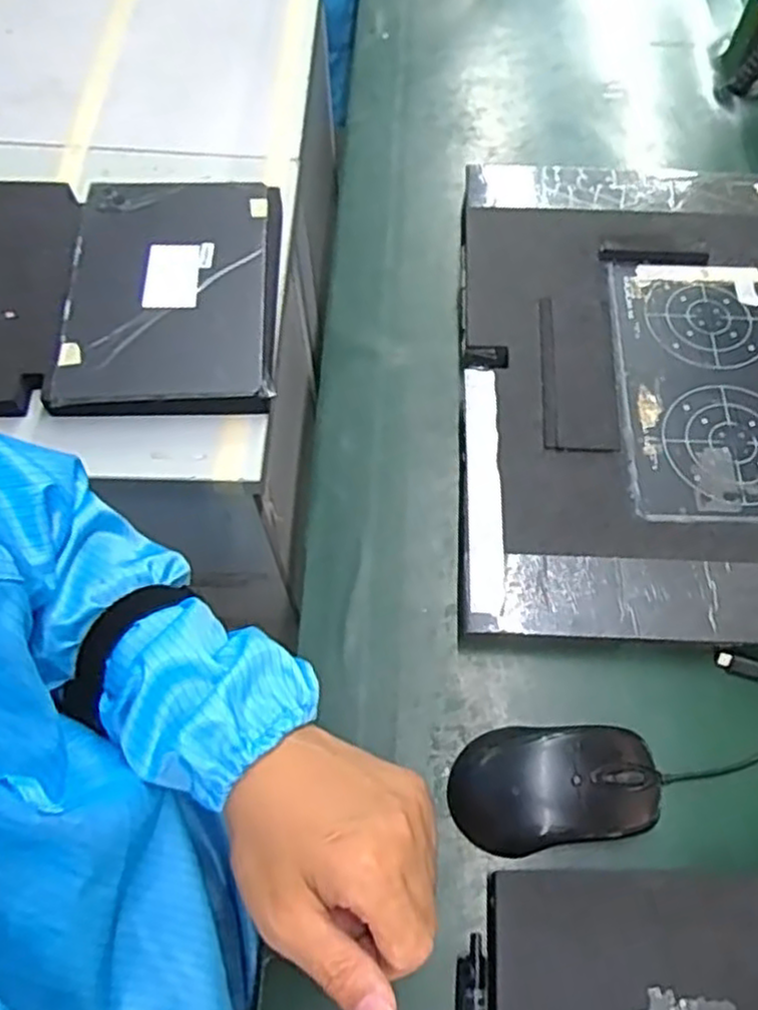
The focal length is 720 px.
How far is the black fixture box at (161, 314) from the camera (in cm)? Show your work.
Edges: (66, 301), (277, 301)
True size ≈ 19.6 cm
Size in the image = 277 - 66 = 211 px
Distance = focal length * true size / size in the image = 720 * 19.6 / 211 = 66.9 cm
